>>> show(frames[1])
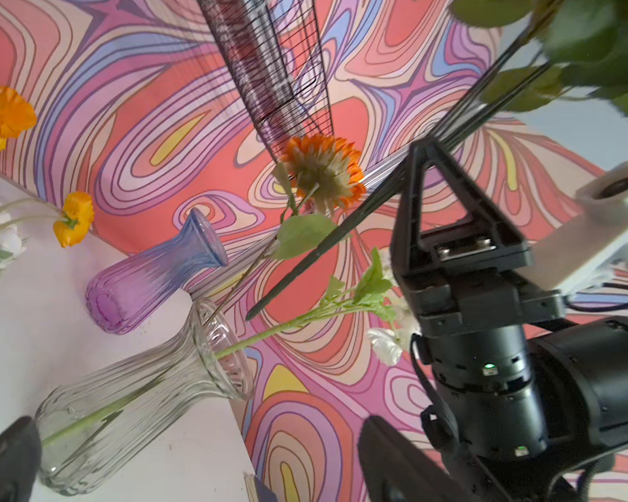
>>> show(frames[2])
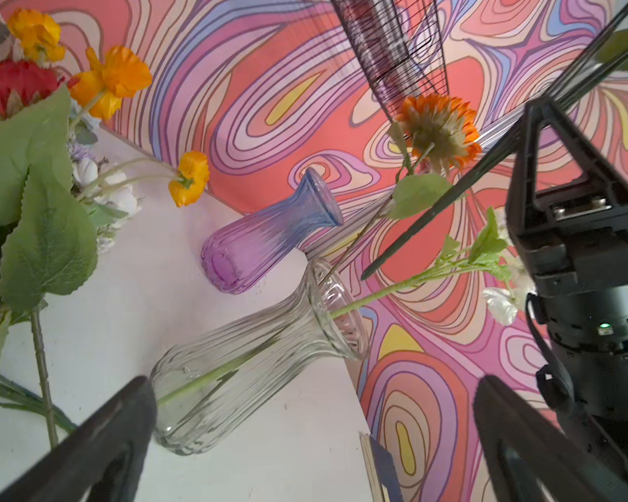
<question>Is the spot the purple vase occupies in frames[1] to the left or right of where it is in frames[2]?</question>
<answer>left</answer>
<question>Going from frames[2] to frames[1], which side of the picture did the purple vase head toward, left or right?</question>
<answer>left</answer>
